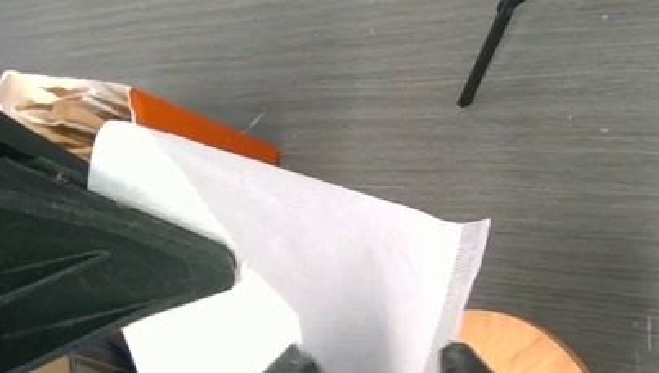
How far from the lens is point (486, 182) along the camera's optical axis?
41.5 centimetres

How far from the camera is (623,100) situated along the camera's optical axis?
37.6 cm

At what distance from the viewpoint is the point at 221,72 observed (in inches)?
22.12

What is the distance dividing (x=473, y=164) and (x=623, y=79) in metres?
0.096

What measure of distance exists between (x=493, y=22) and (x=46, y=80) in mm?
271

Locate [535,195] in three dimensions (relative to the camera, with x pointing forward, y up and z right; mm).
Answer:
(395, -5, 118)

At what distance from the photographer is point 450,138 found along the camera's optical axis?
1.426 feet

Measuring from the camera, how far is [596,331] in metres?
0.360

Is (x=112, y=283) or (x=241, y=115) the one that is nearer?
(x=112, y=283)

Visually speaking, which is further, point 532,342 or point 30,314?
point 532,342

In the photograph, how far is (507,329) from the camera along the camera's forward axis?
29.2cm

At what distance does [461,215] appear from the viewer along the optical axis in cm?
41.9

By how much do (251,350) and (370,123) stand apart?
291 mm

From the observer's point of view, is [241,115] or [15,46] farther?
[15,46]

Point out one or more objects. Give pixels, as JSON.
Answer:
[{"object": "filter", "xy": [332, 259]}]

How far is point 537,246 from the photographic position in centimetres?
38.9

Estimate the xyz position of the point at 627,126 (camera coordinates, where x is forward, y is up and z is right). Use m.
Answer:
(0.372, 0.032, 0.160)

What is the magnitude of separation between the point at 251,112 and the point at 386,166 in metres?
0.129
